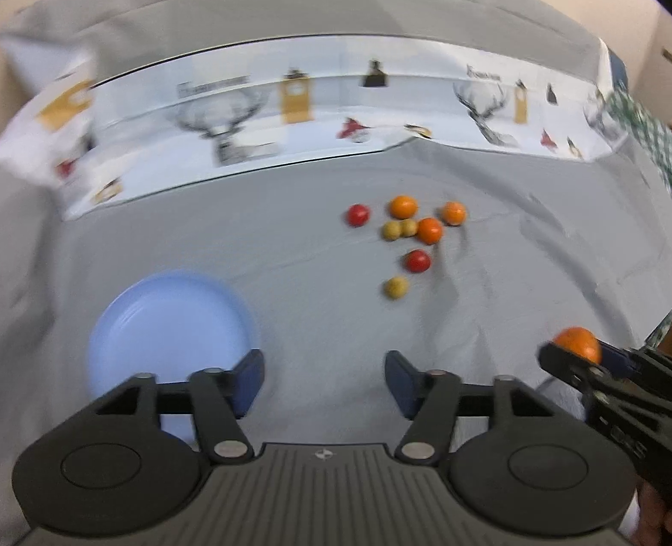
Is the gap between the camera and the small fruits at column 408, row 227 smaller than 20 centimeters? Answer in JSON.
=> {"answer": false}
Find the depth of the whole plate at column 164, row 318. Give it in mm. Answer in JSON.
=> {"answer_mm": 323}
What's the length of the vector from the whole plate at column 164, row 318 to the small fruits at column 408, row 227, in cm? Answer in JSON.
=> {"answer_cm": 33.6}
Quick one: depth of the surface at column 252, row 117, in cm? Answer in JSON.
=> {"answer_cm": 55.4}
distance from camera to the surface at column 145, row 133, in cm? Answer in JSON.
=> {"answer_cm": 48.6}
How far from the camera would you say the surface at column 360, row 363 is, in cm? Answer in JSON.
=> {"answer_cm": 32.8}
